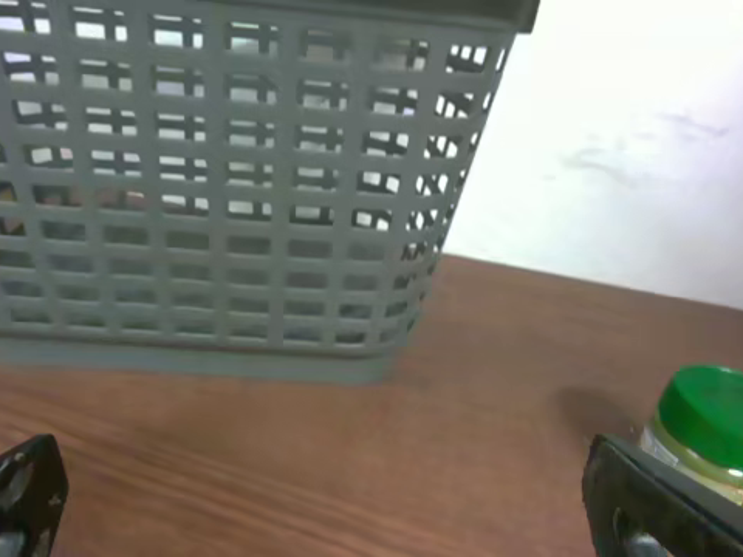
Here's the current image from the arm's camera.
What's the left-right separation from the fingertips to the green-lidded jar at <729, 430>? (in metres)
Answer:
right: 0.21
How far forward, along the gripper's axis, is the green-lidded jar at <729, 430> from the tips of the jaws? (in metres) Digits only.
Answer:
0.13
